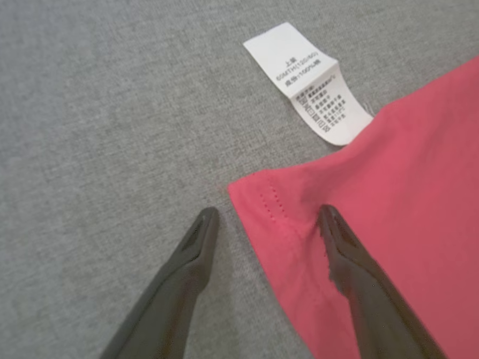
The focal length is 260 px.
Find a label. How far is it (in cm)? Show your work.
Position in the image: (302, 70)
Opposite edges: (270, 29), (356, 135)
Apparent size = √((356 - 270)² + (135 - 29)²) = 136 px
Actual size ≈ 6.0 cm
Depth = focal length × actual size / apparent size = 260 × 6.0 / 136 = 11.5 cm
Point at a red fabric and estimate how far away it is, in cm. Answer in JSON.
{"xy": [466, 185], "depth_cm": 12.0}
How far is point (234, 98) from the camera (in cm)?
10.7
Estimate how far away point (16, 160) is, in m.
0.089
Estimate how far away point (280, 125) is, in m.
0.108
